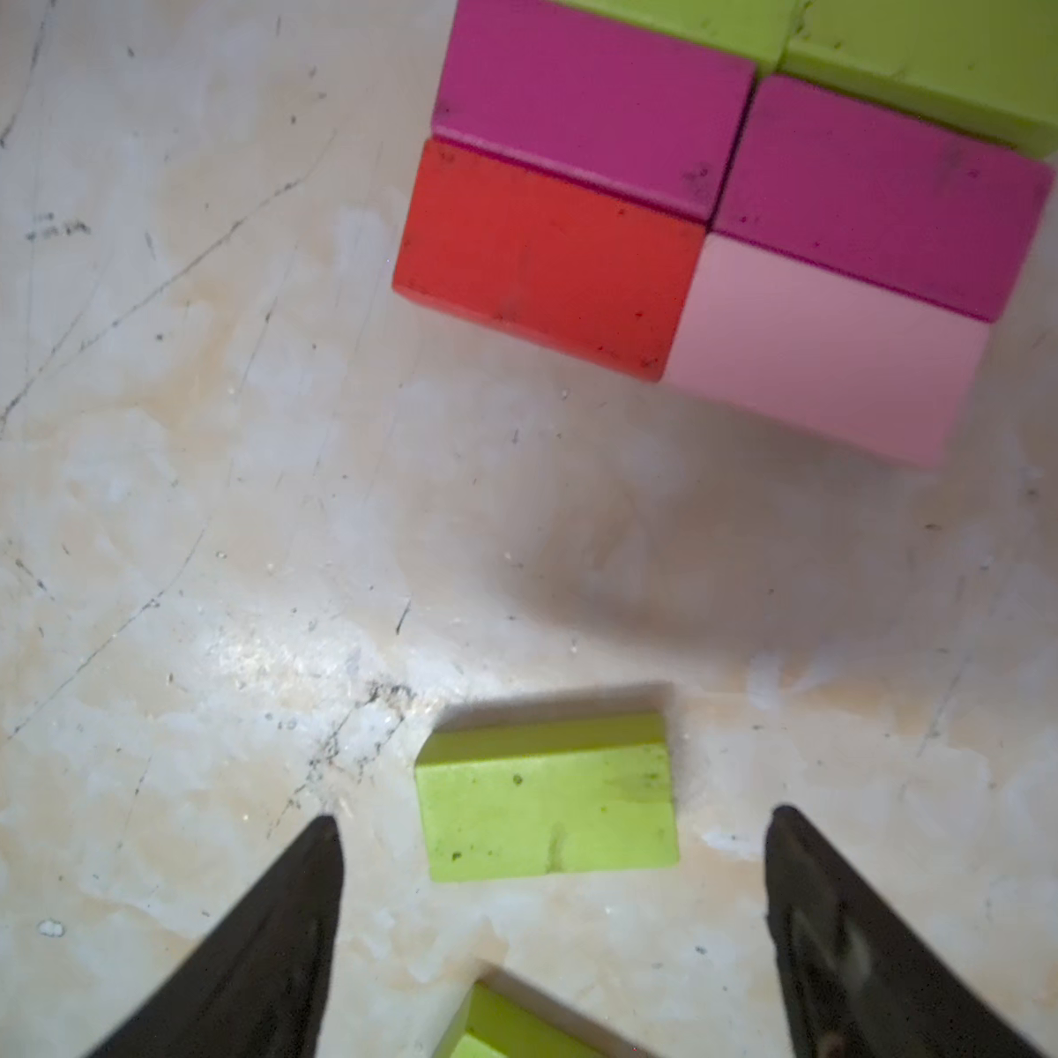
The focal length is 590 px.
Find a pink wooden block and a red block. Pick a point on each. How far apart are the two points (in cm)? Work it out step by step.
Pink wooden block: at (799, 343), depth ≈ 12.3 cm
Red block: at (540, 258), depth ≈ 12.4 cm
Offset in the image plane ≈ 5.6 cm
Depth offset = 12.4 - 12.3 = 0.1 cm
Distance = sqrt(offset in the image plane^2 + depth offset^2) = sqrt(5.6^2 + 0.1^2) = 5.6 cm
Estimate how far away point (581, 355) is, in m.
0.13
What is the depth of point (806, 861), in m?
0.09
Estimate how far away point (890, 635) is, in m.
0.14
